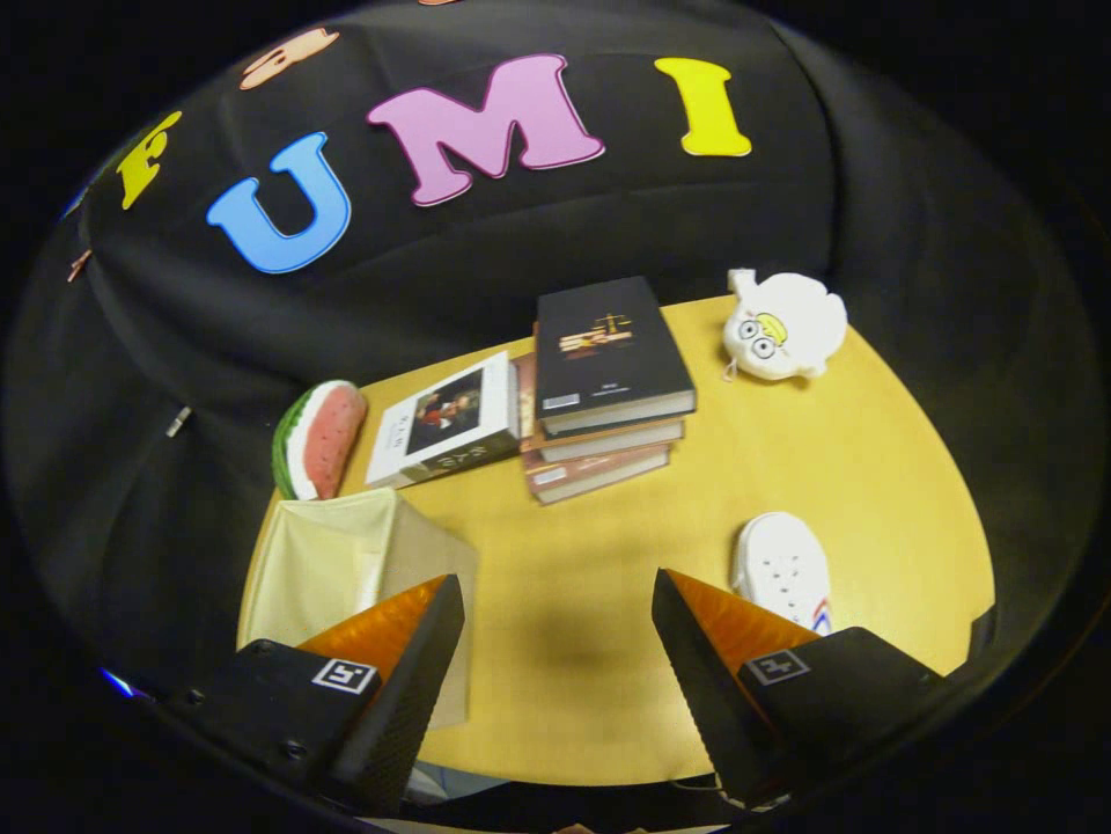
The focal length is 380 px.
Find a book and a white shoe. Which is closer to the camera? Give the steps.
Book: at (611, 368), depth ≈ 41.0 cm
White shoe: at (781, 575), depth ≈ 27.7 cm
Comparison: 27.7 < 41.0
Closer: white shoe
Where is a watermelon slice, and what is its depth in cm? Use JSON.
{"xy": [318, 426], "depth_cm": 56.7}
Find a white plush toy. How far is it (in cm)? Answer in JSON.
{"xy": [786, 326], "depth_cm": 41.6}
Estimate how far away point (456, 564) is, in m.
0.377
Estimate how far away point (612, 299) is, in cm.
52.4
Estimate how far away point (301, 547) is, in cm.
36.7
